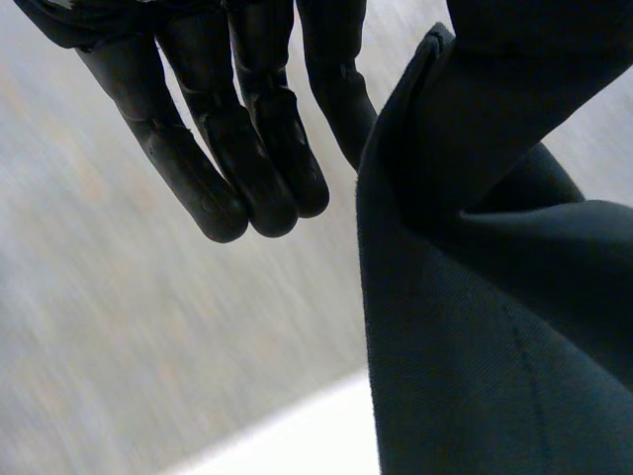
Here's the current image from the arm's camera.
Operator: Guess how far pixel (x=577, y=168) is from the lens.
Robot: 75.2 centimeters
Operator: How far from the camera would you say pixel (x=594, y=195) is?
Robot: 77.7 centimeters
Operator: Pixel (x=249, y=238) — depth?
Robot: 57.9 centimeters
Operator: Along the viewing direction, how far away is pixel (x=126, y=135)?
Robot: 50.8 centimeters
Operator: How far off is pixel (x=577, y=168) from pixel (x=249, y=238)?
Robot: 64.7 centimeters
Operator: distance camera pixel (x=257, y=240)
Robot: 58.1 centimeters
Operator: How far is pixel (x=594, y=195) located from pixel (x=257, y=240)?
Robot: 68.5 centimeters
